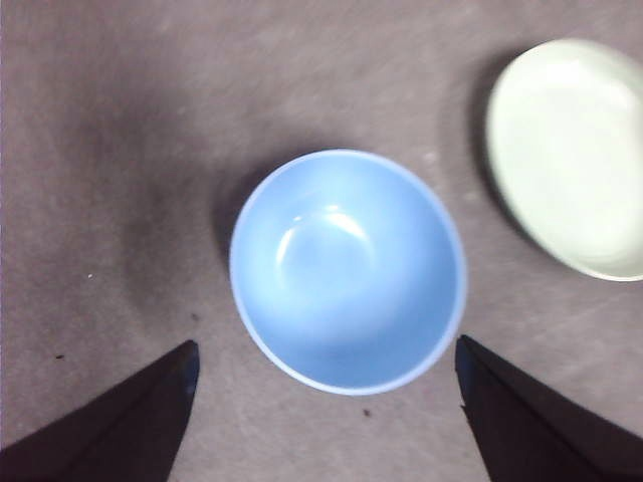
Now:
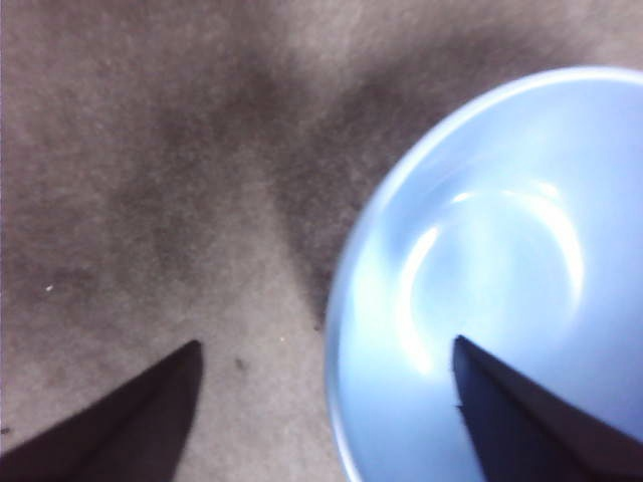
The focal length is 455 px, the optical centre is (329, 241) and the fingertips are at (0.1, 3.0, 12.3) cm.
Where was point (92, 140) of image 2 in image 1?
[115, 200]
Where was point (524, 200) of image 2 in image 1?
[336, 217]
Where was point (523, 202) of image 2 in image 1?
[335, 218]
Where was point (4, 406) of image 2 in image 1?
[60, 342]
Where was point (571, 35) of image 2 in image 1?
[361, 144]
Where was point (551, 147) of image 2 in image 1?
[342, 190]
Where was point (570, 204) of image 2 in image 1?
[359, 220]
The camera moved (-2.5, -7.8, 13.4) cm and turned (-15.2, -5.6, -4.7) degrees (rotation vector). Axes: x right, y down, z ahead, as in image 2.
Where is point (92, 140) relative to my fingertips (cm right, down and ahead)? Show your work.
Match in image 1: (115, 200)
Lens distortion: small
Corrected for the turn = (115, 200) rotated by (15.2, 5.6, 4.7) degrees = (164, 60)
Shift in y = 60 − 140 = -80 px
Pixels from centre = 60 − 241 = -181 px
Depth = (focal length × move down − pixels from centre × move ahead) ÷ shift = (455 × (-7.8) − (-181) × 13.4) ÷ (-80) = (-3549 − (-2425.4)) ÷ (-80) = -1123.6 ÷ (-80) = 14.0 cm
Right of the camera = (x − centre x) × depth ÷ focal length = (92 − 329) × 14.0 ÷ 455 = -7.3 cm
Down from the camera = (y − centre y) × depth ÷ focal length = (140 − 241) × 14.0 ÷ 455 = -3.1 cm
From the fingertips = (right, down, depth) − fingertips = (-7.3, -3.1, 14.0) − (0.1, 3.0, 12.3) = (-7.4, -6.1, 1.7) cm
Would closing now pinch that exact spot? no
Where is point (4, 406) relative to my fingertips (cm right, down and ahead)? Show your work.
Match in image 1: (60, 342)
Lens distortion: small
Corrected for the turn = (60, 342) rotated by (15.2, 5.6, 4.7) degrees = (119, 199)
Shift in y = 199 − 406 = -207 px
Pixels from centre = 199 − 241 = -42 px
Depth = (focal length × move down − pixels from centre × move ahead) ÷ shift = (455 × (-7.8) − (-42) × 13.4) ÷ (-207) = (-3549 − (-562.8)) ÷ (-207) = -2986.2 ÷ (-207) = 14.4 cm
Right of the camera = (x − centre x) × depth ÷ focal length = (4 − 329) × 14.4 ÷ 455 = -10.3 cm
Down from the camera = (y − centre y) × depth ÷ focal length = (406 − 241) × 14.4 ÷ 455 = 5.2 cm
From the fingertips = (right, down, depth) − fingertips = (-10.3, 5.2, 14.4) − (0.1, 3.0, 12.3) = (-10.4, 2.2, 2.1) cm
Would closing now pinch that exact spot? no
